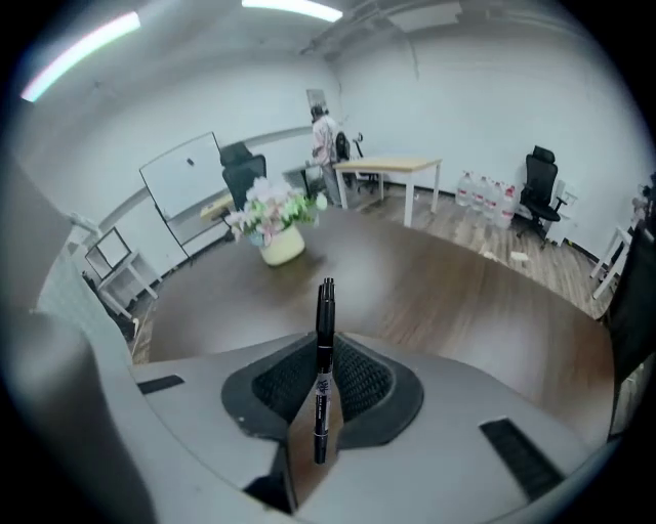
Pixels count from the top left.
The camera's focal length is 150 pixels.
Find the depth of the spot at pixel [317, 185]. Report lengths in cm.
317.8 centimeters
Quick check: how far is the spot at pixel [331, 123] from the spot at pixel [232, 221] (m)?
2.277 meters
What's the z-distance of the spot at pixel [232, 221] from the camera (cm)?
34.4 centimeters
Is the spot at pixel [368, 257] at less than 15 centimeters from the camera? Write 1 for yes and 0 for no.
0
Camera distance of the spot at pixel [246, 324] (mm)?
283 millimeters
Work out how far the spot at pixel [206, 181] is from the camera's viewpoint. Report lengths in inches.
73.3 inches
